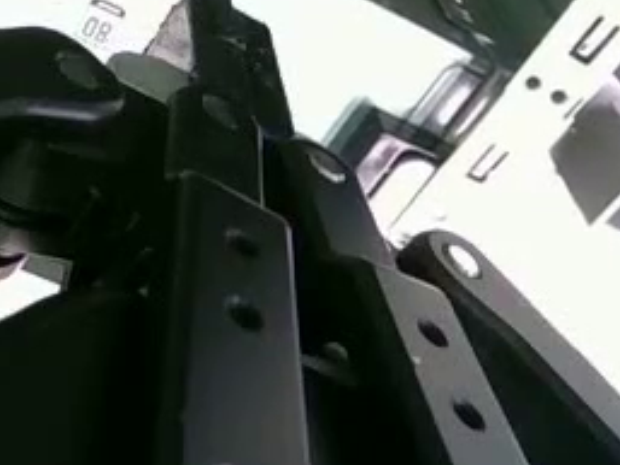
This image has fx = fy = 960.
Determine whether the spot at pixel x=20, y=160 or the spot at pixel x=227, y=398 is closer to the camera. Reply in plain English.
The spot at pixel x=227, y=398 is closest.

Could you estimate how far the spot at pixel x=331, y=234 is from the camera, in centimetres? Round it. Reply in plain English.
About 11 centimeters.

What distance is the spot at pixel x=244, y=324 from the camera at, in centimetres? Round it. Reply in plain English.
The depth is 8 centimeters.

Say the depth of the spot at pixel x=544, y=372. I need it in centimetres. Round it. Reply in plain English.
Estimated at 11 centimeters.

Give the depth of the spot at pixel x=375, y=420 relative to the camera. I need it in centimetres. Round it. Reply in plain English.
Approximately 9 centimeters.

Under 13 centimeters from the camera, the spot at pixel x=220, y=184?
Yes.

Estimate, in the real 3D scene, the distance from the spot at pixel x=227, y=398 to the spot at pixel x=20, y=160. I need it in centimetres. Round it. Reply in plain English.
That's roughly 4 centimeters.

dist the spot at pixel x=375, y=420 to the spot at pixel x=220, y=184, in centimetres? Round it. Reply in plain English.
Best guess: 3 centimeters.

